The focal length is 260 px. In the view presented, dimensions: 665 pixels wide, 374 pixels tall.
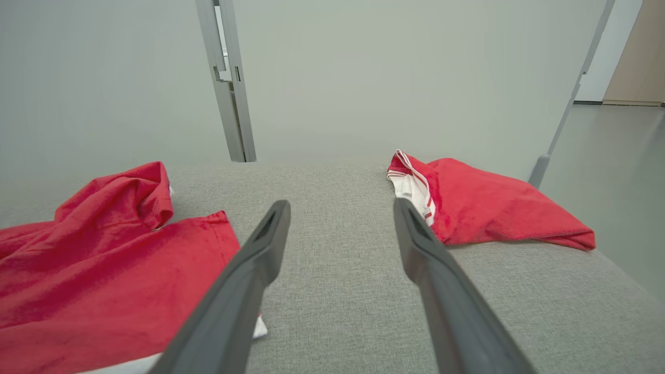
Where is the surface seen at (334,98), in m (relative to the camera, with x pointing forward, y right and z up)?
(0.712, 0.005, 0.244)

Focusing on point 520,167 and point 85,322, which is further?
point 520,167

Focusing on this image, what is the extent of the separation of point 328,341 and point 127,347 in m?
0.139

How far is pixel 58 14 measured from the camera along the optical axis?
0.548 meters

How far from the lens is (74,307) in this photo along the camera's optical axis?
0.662 ft

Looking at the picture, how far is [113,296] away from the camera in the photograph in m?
0.213

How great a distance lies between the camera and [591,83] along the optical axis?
265.8cm

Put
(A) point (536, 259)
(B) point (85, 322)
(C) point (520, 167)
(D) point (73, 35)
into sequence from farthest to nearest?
(C) point (520, 167) > (D) point (73, 35) > (A) point (536, 259) > (B) point (85, 322)

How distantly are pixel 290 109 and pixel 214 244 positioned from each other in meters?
0.529

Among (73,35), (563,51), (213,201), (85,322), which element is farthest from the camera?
(563,51)

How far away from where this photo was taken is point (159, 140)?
2.377 feet

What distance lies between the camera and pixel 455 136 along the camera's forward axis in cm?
79.9

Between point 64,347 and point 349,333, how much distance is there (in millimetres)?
199

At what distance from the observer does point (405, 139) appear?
790mm

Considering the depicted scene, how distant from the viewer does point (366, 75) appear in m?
0.689

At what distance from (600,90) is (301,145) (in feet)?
12.317

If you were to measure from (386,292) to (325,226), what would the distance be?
10.2cm

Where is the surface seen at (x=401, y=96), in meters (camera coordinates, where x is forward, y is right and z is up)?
(0.724, 0.194, 0.255)

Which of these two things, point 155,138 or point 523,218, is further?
point 155,138

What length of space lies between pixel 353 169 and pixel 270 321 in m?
0.278

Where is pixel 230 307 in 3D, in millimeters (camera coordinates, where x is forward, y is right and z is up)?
(64, -25, -30)

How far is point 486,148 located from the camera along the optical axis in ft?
2.716

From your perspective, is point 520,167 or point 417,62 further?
point 520,167
